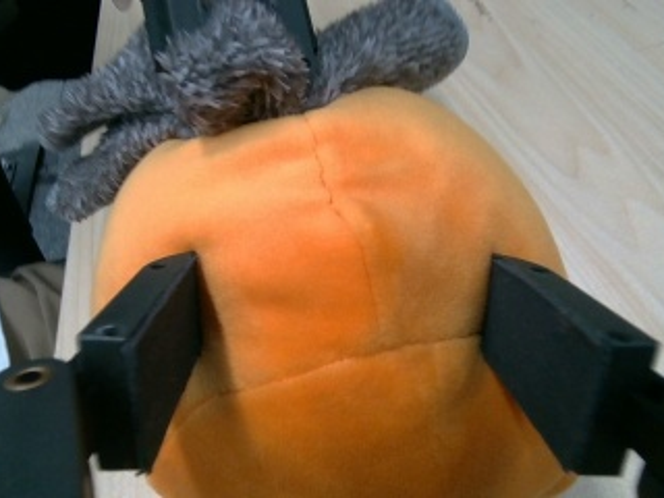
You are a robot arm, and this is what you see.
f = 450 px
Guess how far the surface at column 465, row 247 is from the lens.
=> 0.092 meters
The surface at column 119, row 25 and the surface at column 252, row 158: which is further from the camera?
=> the surface at column 119, row 25
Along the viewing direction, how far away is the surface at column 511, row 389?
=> 0.086 meters
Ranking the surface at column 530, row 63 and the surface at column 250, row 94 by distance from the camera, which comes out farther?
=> the surface at column 530, row 63
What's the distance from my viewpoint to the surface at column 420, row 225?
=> 0.088 meters
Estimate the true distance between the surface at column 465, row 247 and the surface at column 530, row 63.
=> 0.223 meters
